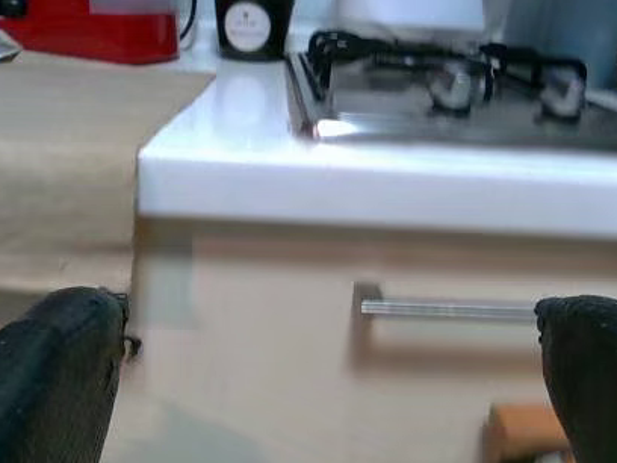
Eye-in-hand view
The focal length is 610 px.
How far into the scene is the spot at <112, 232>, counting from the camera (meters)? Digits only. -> 0.329
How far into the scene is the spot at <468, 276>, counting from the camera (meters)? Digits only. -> 0.378
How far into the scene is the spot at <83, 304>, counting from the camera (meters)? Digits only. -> 0.086
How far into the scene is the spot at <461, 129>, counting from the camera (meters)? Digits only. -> 0.386
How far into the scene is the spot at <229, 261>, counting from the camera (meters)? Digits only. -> 0.369
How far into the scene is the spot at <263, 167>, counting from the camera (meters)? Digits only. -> 0.338
